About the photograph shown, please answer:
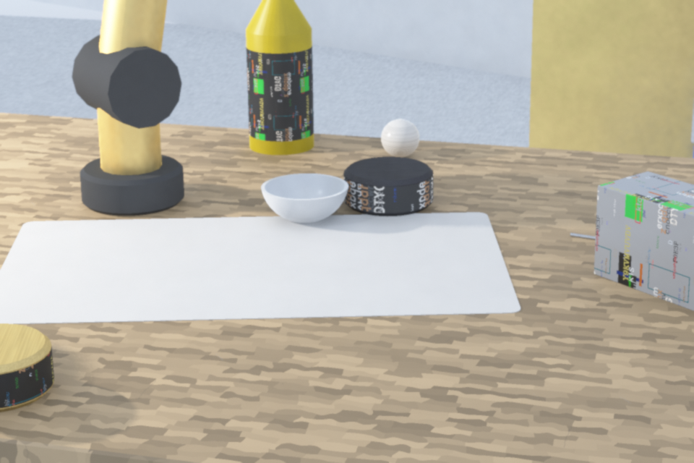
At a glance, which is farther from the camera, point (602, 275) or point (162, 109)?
point (162, 109)

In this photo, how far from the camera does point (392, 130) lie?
1628mm

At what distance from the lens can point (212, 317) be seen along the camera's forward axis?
1.239 meters

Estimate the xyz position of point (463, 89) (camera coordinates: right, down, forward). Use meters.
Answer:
(0.382, -0.464, 5.153)

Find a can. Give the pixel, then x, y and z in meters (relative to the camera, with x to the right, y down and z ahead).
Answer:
(389, 186), at (0.039, -0.042, 1.453)

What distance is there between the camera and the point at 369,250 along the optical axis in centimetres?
138.0

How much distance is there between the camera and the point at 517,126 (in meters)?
4.725

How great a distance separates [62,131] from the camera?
5.774 feet

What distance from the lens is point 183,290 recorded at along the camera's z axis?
1.296 m

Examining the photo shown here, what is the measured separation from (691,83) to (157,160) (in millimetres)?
1528

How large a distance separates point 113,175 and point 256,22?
255mm

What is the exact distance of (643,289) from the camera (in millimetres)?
1280

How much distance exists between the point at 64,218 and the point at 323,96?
11.939 ft

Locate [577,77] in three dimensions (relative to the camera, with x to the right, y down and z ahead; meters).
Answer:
(0.415, -0.278, 2.842)

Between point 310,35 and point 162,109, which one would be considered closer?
point 162,109

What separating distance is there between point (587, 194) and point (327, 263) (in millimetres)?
311

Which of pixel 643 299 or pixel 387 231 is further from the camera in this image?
pixel 387 231

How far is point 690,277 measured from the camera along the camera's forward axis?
4.060ft
